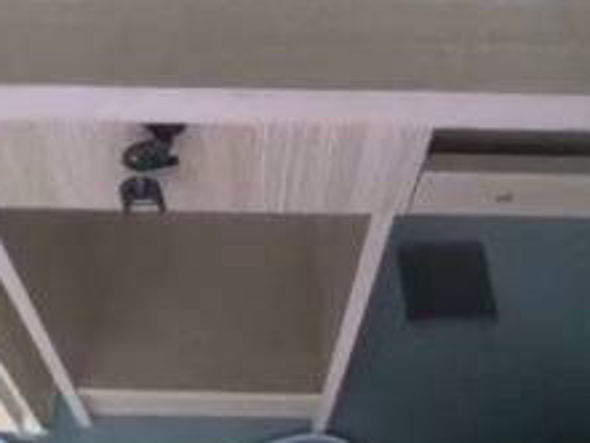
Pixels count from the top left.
I'd like to know which is nearer the camera: the spot at pixel (580, 326) or the key near (145, 158).
The key near (145, 158).
What depth would a depth sensor at the camera report for the spot at pixel (313, 206)?
55.4 centimeters.
What's the camera's distance to the spot at pixel (303, 230)?
105.9 centimeters.
What's the distance from my viewpoint to the spot at pixel (361, 142)?
48.9 centimeters.
